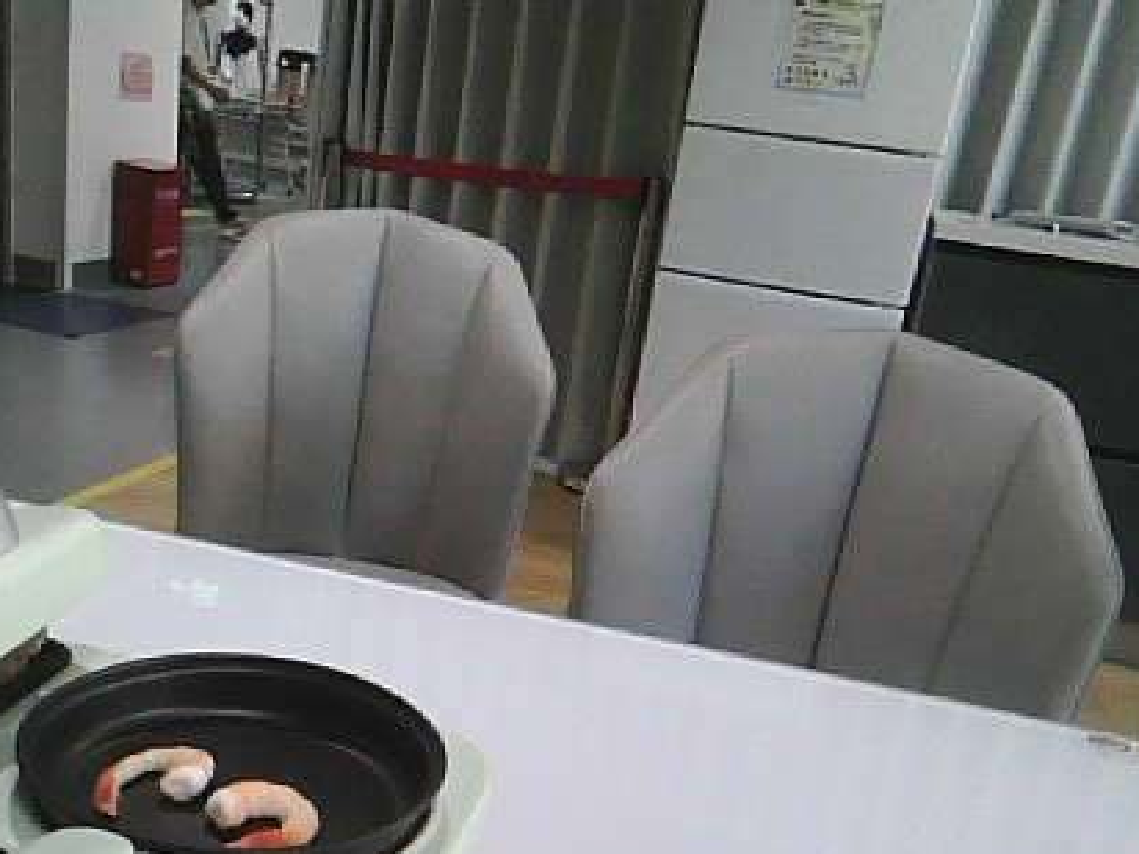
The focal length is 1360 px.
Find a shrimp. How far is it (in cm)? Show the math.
Pixel: (250, 800)
Edges: (208, 813), (316, 813)
Span in pixels = 316 - 208 = 108 px
Real span ≈ 4.0 cm
Distance from the camera = focal length * real span / span in pixels = 1360 * 4.0 / 108 = 50.4 cm
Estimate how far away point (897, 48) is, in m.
2.92
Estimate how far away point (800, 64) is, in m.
3.00
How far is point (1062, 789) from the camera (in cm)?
77.2
